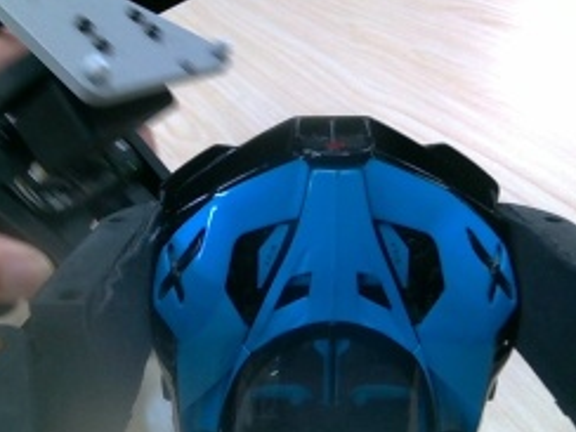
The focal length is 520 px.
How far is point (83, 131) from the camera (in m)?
0.147
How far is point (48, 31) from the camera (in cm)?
12.8
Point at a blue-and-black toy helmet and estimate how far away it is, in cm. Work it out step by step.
Location: (334, 286)
Edges: (154, 302), (515, 302)
Span in pixels = 515 - 154 = 361 px
Physical span ≈ 5.6 cm
Depth = focal length × physical span / span in pixels = 520 × 5.6 / 361 = 8.1 cm
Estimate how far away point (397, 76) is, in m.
0.375
